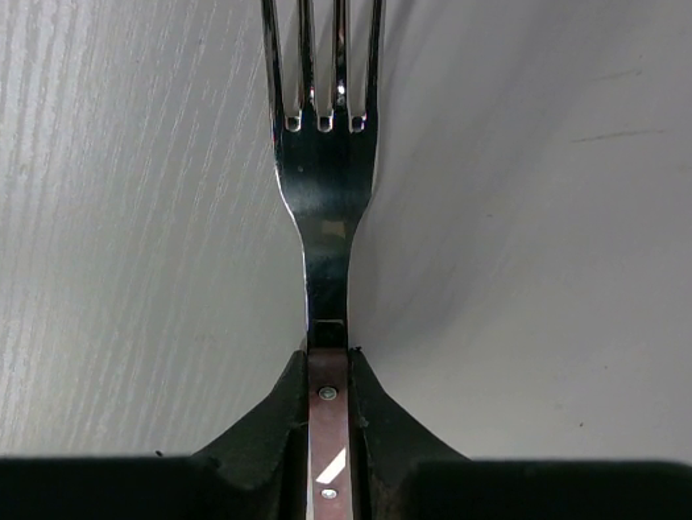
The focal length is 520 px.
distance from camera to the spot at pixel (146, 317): 5.5 inches
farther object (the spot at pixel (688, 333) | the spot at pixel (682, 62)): The spot at pixel (688, 333)
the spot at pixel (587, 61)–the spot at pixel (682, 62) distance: 0.9 inches
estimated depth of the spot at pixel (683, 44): 4.5 inches
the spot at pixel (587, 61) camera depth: 4.5 inches
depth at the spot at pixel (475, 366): 6.2 inches
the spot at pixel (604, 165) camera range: 5.0 inches
